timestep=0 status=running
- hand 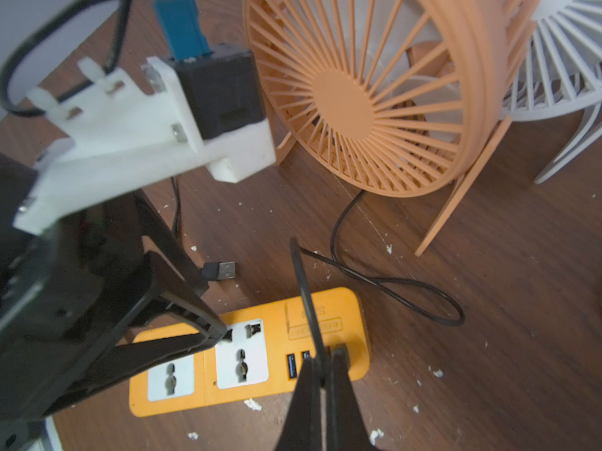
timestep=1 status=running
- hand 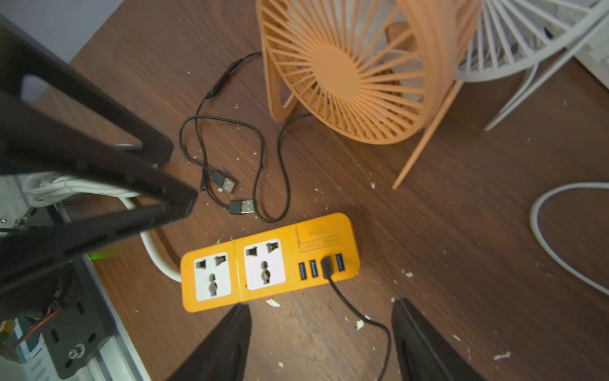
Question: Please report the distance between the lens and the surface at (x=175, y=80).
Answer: 28.2cm

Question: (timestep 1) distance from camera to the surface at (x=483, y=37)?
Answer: 14.3cm

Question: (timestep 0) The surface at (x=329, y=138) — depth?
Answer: 15.6cm

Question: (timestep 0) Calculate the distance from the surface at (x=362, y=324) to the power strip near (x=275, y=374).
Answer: 5.8cm

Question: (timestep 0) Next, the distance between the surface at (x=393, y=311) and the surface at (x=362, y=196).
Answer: 8.1cm

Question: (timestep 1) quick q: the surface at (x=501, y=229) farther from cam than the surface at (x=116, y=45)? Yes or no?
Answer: No

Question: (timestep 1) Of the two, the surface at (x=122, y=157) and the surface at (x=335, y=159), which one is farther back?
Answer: The surface at (x=335, y=159)

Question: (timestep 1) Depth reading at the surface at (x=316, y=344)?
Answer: 18.8cm

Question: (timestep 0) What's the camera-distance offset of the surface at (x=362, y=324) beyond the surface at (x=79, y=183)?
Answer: 6.4cm

